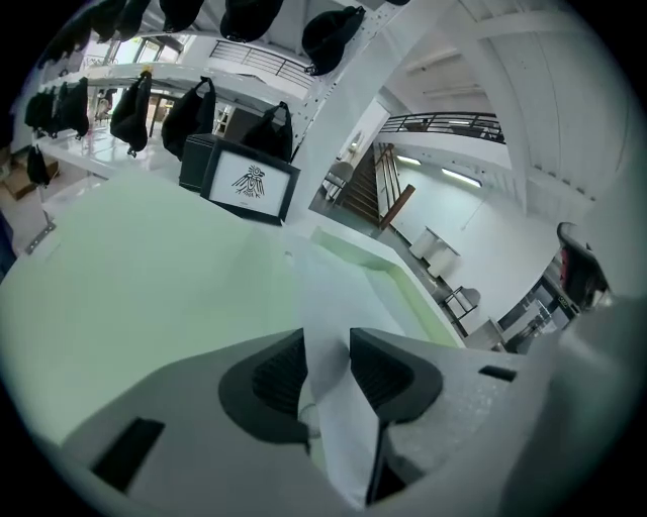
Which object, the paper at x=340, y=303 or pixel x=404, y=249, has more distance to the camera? pixel x=404, y=249
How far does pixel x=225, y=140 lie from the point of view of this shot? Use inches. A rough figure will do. 7in
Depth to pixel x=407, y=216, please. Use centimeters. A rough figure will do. 412cm
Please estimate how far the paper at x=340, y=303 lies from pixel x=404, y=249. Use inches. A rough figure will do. 148in
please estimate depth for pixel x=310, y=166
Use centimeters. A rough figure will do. 82cm
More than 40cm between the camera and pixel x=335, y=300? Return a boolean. false
